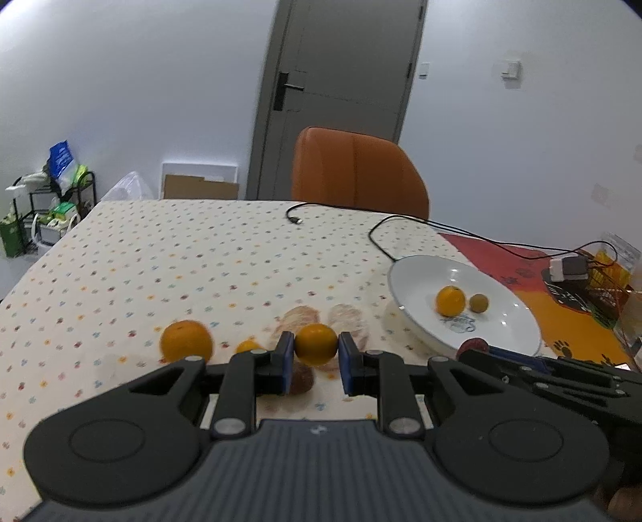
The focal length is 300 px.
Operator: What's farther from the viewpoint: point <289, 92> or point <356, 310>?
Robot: Point <289, 92>.
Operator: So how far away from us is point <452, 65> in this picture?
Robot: 118 cm.
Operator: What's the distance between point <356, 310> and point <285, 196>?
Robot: 160 cm.
